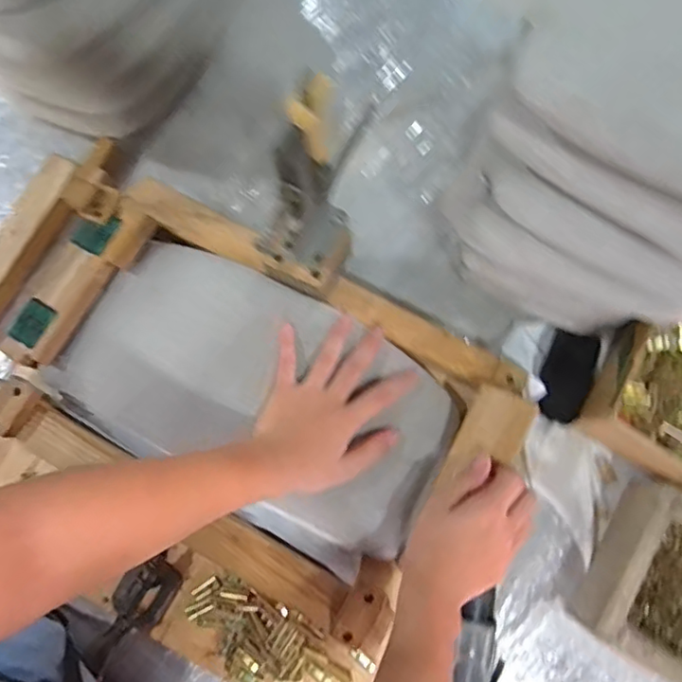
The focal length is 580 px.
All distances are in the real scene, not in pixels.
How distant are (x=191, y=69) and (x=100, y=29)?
151 millimetres

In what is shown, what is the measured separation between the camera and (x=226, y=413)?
588 millimetres

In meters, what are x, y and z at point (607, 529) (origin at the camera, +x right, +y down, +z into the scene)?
(0.286, 0.203, 0.620)

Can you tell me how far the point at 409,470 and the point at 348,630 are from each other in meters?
0.161

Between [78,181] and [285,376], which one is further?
[78,181]

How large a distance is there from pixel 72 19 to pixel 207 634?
0.618 metres

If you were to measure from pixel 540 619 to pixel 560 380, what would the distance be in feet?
0.920

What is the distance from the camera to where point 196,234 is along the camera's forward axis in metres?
0.640

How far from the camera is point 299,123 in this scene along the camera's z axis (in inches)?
15.51

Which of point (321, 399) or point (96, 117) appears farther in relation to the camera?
point (96, 117)

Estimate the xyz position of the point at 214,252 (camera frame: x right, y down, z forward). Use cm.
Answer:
(-13.9, -9.7, 63.5)

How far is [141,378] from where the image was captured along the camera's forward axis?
24.12 inches

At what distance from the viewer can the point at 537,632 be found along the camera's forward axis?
609 mm

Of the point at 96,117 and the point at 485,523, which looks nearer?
the point at 485,523

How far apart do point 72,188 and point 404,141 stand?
0.407 m

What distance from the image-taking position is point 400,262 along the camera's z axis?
70.5 centimetres

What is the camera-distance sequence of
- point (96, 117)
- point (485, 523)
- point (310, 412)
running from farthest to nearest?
point (96, 117), point (310, 412), point (485, 523)

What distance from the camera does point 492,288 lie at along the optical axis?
617mm

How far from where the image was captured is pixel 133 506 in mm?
380

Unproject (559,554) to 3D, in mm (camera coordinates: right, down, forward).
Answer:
(234, 229, 619)

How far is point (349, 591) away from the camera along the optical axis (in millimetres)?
568

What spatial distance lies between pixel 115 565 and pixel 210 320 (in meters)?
0.285

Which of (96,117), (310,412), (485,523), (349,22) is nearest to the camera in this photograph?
(485,523)
